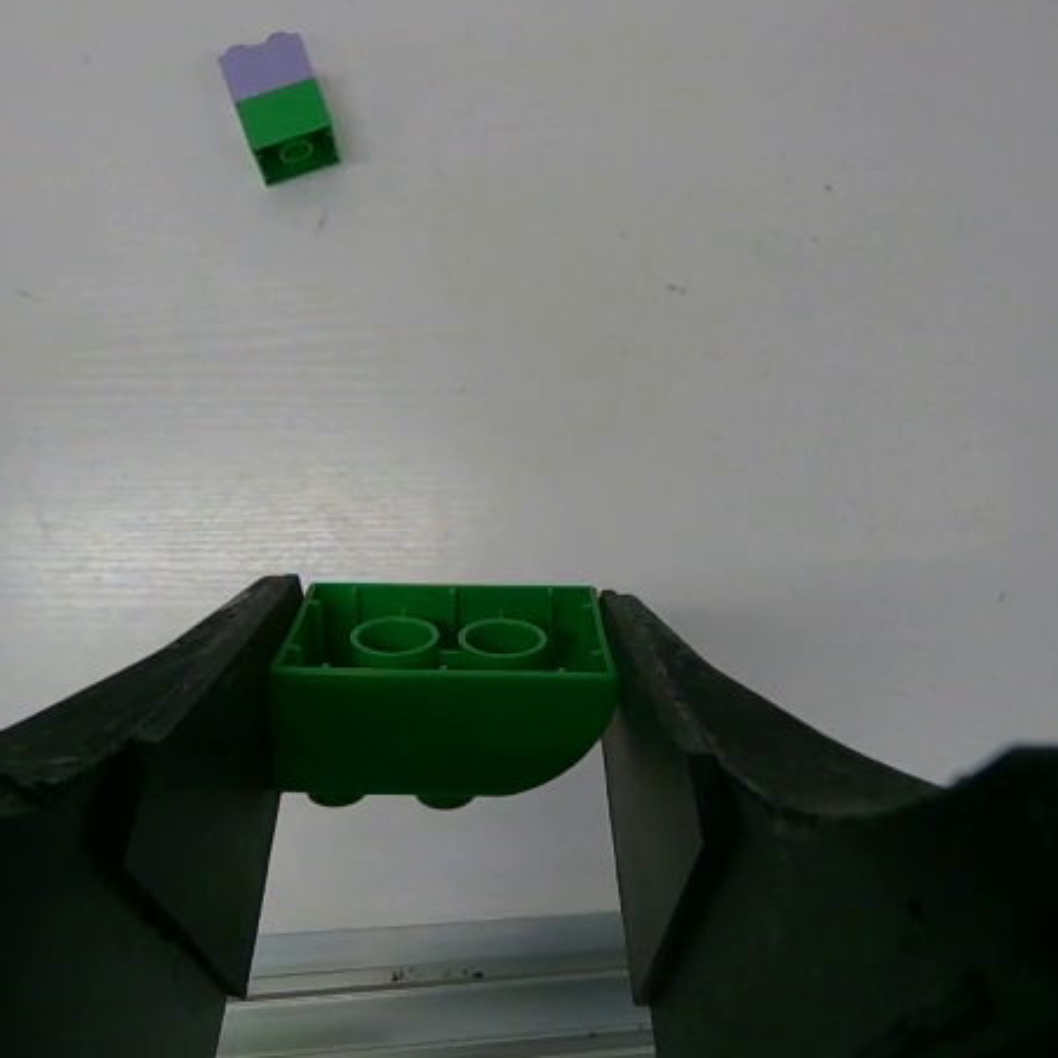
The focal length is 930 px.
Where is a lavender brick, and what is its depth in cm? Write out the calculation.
Location: (257, 69)
Edges: (224, 78), (304, 51)
Span in the image = √((304 - 224)² + (78 - 51)²) = 84 px
Real span ≈ 3.1 cm
Distance = focal length · real span / span in the image = 930 · 3.1 / 84 = 34.3 cm
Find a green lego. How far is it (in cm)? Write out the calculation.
Location: (445, 694)
Edges: (271, 694), (614, 698)
Span in the image = √((614 - 271)² + (698 - 694)²) = 343 px
Real span ≈ 4.6 cm
Distance = focal length · real span / span in the image = 930 · 4.6 / 343 = 12.5 cm
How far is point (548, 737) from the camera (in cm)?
12.6
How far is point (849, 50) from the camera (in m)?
0.38
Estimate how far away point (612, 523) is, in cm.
35.9
